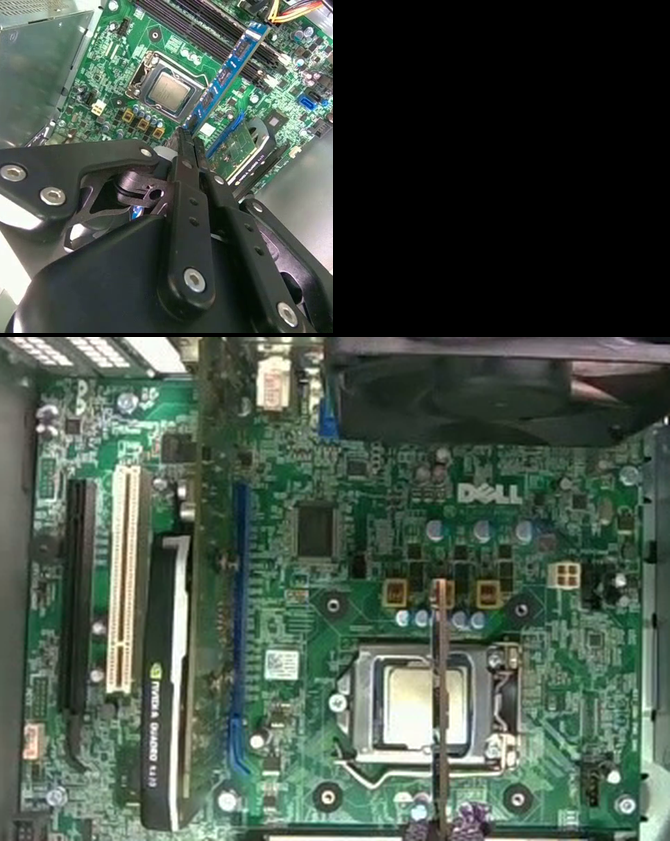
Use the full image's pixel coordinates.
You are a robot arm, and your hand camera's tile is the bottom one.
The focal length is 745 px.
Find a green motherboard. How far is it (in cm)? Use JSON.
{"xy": [345, 532], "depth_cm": 29.7}
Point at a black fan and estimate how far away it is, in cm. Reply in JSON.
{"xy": [530, 354], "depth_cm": 15.6}
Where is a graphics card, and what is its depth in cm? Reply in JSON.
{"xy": [165, 665], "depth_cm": 22.2}
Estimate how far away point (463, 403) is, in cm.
20.6
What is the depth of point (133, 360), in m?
0.275
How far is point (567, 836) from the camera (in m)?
0.293
